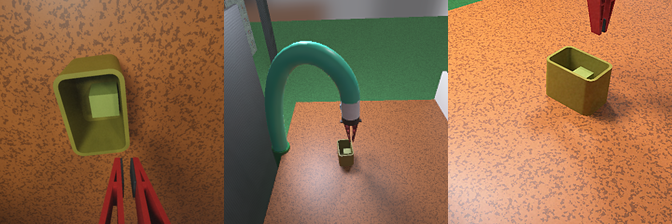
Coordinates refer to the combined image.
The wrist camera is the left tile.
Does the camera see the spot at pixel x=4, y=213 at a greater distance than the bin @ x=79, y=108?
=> Yes
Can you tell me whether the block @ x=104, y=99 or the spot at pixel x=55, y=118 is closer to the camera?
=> The block @ x=104, y=99
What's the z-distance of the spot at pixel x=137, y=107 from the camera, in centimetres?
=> 24.7 cm
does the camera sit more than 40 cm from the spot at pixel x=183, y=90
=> No
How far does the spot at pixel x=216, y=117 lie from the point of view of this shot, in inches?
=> 10.3 in
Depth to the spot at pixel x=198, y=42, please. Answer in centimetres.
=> 20.3 cm
